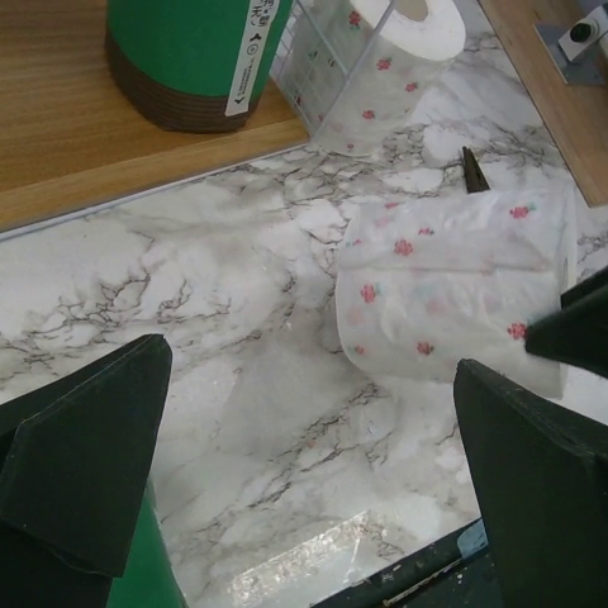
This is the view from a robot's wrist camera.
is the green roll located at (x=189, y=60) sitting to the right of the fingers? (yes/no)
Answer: No
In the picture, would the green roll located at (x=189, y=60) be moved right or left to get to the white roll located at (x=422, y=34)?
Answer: right
